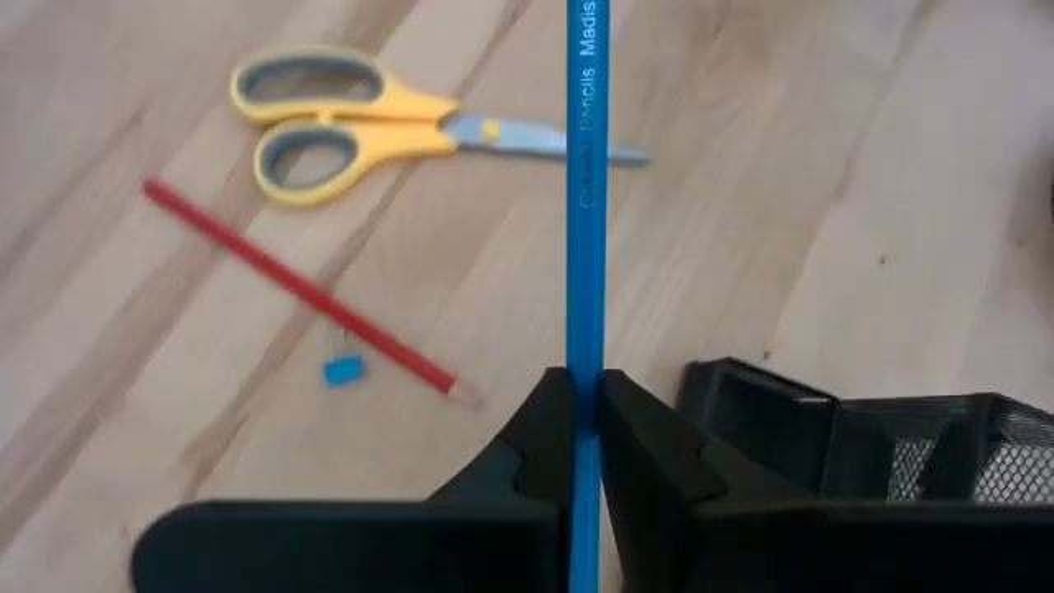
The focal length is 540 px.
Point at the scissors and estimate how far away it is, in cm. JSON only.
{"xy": [389, 124], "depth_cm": 24.4}
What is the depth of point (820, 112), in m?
0.28
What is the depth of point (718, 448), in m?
0.07
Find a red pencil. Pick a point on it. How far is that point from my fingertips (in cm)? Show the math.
Where the fingertips would meet: at (582, 390), depth ≈ 10.9 cm
Red pencil: at (162, 195), depth ≈ 23.0 cm
Ahead = object depth − fingertip depth = 23.0 − 10.9 = 12.1 cm
Right of the fingertips ≈ -17.0 cm
Down from the fingertips ≈ -6.4 cm
Distance = √(ahead² + right² + down²) = √(12.1² + (-17.0)² + (-6.4)²) = 21.8 cm
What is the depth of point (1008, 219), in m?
0.29
